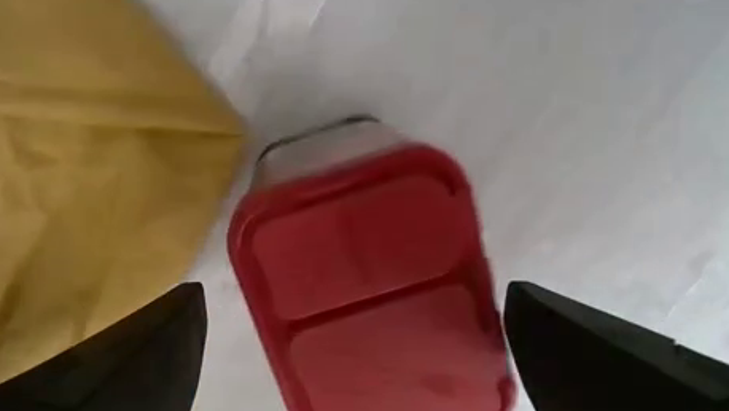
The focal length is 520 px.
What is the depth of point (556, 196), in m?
0.19
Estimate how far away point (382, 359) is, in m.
0.11
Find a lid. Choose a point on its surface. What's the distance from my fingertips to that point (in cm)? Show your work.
Where the fingertips would meet: pixel (362, 304), depth ~ 10.9 cm
Lid: pixel (368, 301), depth ~ 10.4 cm
Ahead = object depth - fingertip depth = 10.4 - 10.9 = -0.5 cm
Right of the fingertips ~ 0.1 cm
Down from the fingertips ~ -0.1 cm
Total distance = sqrt(ahead**2 + right**2 + down**2) = sqrt((-0.5)**2 + 0.1**2 + (-0.1)**2) = 0.5 cm
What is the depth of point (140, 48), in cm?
15.5
